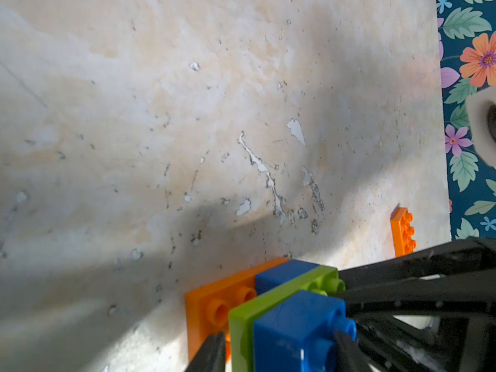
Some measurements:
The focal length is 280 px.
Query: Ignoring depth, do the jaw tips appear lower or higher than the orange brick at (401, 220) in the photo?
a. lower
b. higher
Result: a.
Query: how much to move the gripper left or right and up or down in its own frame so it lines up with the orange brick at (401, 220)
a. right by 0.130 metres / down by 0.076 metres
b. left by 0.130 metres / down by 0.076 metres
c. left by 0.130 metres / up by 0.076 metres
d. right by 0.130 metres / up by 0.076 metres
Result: a.
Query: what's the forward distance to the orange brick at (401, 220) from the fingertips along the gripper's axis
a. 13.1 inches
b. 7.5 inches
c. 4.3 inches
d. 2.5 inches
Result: b.
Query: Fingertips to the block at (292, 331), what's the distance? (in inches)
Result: 0.7 inches.
